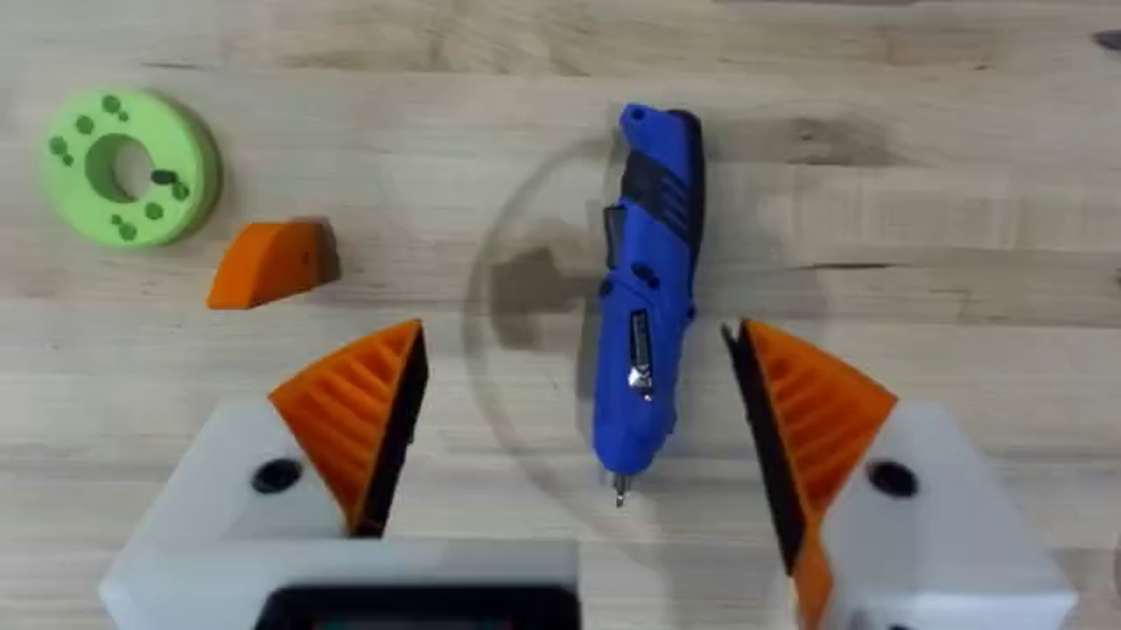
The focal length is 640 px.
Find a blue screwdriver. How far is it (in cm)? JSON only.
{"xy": [643, 300], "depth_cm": 34.2}
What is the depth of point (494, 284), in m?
0.382
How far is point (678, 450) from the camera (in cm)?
39.6
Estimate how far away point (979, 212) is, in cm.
37.5
